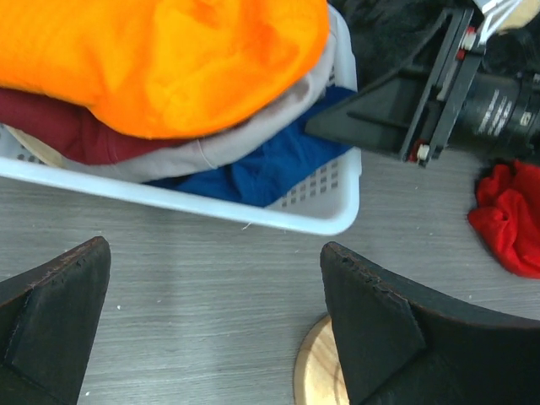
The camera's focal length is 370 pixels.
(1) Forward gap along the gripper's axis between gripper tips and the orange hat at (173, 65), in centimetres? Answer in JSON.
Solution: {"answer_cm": 12.1}
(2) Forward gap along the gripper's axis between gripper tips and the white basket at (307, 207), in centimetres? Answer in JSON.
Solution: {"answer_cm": 12.6}
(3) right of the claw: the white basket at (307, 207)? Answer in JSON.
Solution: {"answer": true}
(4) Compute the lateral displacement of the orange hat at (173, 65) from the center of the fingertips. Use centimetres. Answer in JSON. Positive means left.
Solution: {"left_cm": 2.5}
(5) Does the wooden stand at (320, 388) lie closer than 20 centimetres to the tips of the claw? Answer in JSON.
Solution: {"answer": false}
